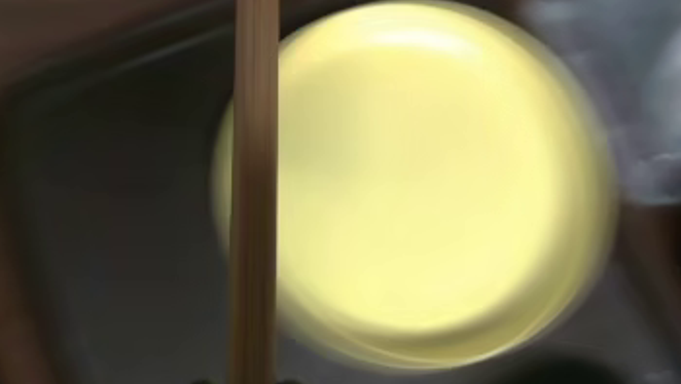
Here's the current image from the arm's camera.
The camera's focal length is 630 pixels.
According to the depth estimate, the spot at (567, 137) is 34.7 cm from the camera.
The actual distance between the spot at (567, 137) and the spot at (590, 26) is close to 7.3 cm.
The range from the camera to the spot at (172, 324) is 30.3 cm.
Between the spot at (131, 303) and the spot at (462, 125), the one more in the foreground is the spot at (131, 303).
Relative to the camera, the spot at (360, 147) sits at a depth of 33.8 cm.
